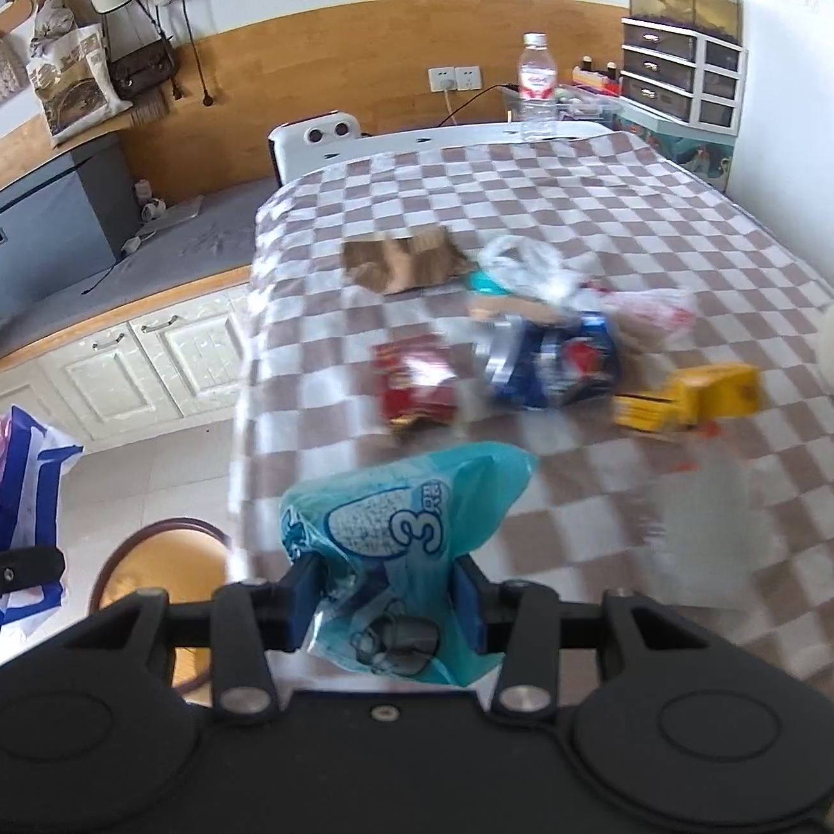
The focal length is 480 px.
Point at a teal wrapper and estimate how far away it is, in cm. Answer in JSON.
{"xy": [398, 533], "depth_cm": 12.9}
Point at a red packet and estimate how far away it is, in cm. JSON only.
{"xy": [417, 385], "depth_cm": 31.1}
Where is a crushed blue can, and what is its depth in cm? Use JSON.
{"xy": [552, 366], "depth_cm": 30.1}
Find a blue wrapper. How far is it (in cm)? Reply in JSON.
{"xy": [20, 507], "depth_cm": 18.1}
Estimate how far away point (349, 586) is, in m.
0.127
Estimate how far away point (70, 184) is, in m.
0.902
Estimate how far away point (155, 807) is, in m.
0.035
